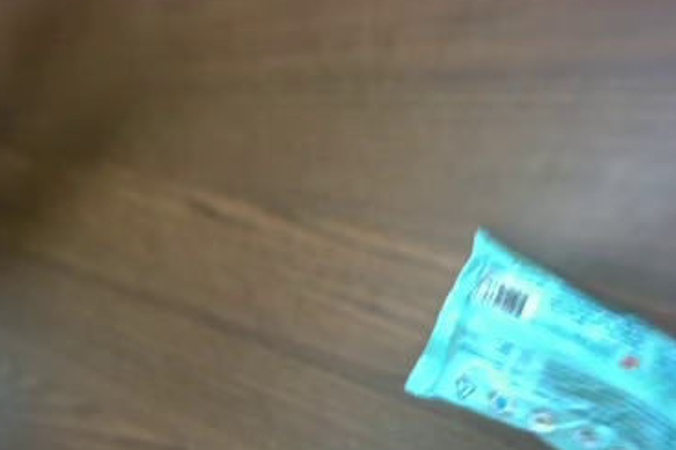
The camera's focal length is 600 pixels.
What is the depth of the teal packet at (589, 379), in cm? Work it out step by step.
Real size ≈ 6.6 cm
Endpoints: (557, 448), (619, 315)
Size in the image = √((619 − 557)² + (448 − 315)²) = 147 px
Distance from the camera = focal length × real size ÷ size in the image = 600 × 6.6 ÷ 147 = 26.9 cm
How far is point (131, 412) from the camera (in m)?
0.406
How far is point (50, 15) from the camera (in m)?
0.439
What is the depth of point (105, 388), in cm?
41.7
